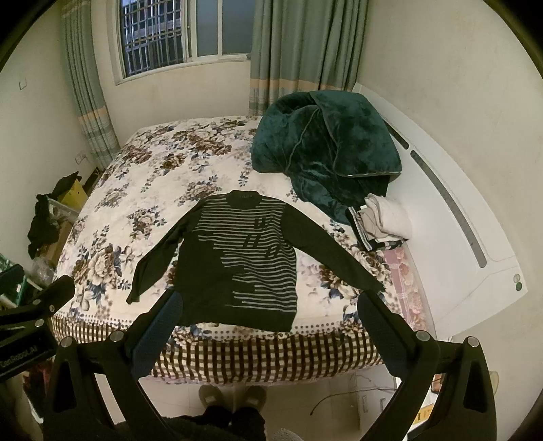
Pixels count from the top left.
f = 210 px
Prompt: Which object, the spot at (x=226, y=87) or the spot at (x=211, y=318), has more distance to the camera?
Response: spot at (x=226, y=87)

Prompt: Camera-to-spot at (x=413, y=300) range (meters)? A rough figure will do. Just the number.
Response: 0.59

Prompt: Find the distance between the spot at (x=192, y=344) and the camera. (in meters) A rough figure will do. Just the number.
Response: 0.48

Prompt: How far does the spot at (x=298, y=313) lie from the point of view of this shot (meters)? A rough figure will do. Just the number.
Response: 0.56

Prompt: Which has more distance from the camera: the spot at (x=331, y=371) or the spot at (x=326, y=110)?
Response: spot at (x=326, y=110)

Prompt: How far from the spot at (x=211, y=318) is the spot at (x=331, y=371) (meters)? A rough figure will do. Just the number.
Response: 0.36

